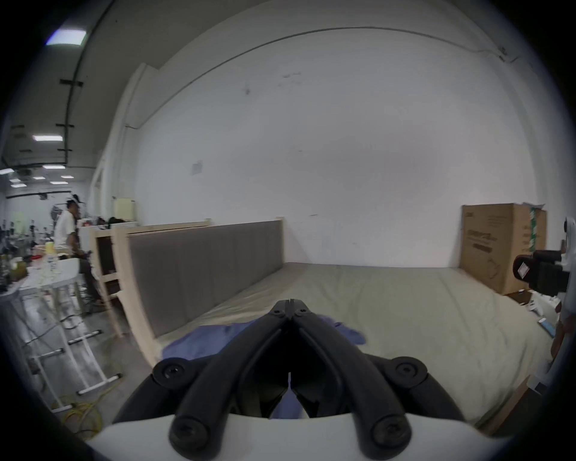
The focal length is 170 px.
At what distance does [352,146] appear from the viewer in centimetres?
116.7

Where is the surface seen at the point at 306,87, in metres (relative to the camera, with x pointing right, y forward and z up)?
(0.172, 1.234, 1.353)

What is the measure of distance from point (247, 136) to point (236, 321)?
1572 mm

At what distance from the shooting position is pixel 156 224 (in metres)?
2.181

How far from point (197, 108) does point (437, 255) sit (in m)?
3.125

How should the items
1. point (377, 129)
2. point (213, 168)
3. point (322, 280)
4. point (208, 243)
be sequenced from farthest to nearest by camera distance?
point (213, 168) > point (377, 129) > point (322, 280) > point (208, 243)

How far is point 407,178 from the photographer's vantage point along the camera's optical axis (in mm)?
1041

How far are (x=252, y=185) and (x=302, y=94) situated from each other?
100.1 centimetres

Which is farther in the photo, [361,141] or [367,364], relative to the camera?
[361,141]

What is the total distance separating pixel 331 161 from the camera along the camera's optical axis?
124.1 cm

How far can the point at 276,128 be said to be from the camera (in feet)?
4.496

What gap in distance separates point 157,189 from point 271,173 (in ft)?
6.588

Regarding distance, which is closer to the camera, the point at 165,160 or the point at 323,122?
the point at 323,122

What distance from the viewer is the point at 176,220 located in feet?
6.425

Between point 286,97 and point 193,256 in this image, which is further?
point 286,97

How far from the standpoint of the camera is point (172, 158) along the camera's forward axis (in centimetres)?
192.3

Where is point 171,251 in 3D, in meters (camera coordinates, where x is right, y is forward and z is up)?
(-0.391, 0.486, -0.069)

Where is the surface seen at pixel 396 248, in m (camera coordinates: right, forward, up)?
(0.813, 1.120, -0.133)

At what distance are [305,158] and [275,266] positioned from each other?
89.1 cm

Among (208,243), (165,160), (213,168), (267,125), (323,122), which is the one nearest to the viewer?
(208,243)

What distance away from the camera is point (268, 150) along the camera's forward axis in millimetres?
1417

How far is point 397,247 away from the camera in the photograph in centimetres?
111.5

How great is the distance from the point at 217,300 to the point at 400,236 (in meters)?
1.257
